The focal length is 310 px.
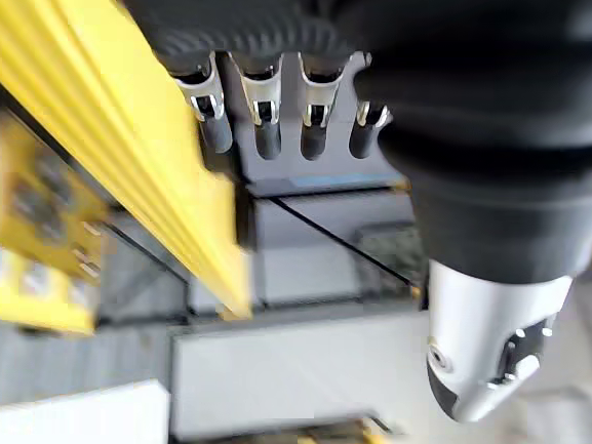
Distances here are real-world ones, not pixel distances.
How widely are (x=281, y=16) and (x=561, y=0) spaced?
4.4 centimetres

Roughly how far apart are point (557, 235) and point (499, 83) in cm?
3.9

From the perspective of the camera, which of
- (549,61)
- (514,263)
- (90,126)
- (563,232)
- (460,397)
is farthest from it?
(90,126)

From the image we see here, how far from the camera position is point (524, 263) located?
0.083 metres

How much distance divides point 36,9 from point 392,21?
18.2cm

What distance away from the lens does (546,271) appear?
0.083 metres

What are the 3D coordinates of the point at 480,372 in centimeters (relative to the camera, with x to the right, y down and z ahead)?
(8.3, 6.8, 13.5)

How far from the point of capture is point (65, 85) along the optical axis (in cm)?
18.4

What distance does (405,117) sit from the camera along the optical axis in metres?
0.063

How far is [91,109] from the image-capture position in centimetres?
20.0

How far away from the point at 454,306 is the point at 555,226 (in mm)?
63

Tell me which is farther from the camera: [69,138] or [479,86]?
[69,138]

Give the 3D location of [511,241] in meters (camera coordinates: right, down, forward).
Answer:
(0.055, 0.005, 0.077)

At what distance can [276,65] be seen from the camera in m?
0.119

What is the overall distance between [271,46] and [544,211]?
2.55 inches

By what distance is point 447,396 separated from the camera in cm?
16.7

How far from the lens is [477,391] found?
0.148 m

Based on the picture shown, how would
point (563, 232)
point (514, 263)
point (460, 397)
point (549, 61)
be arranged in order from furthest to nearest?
point (460, 397)
point (514, 263)
point (563, 232)
point (549, 61)

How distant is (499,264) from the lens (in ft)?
0.285

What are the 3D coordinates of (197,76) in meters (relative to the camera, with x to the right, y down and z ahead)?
(-0.034, -0.051, 0.110)

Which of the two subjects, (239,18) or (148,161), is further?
(148,161)

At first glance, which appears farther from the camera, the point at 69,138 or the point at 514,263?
the point at 69,138

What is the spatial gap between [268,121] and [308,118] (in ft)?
0.072
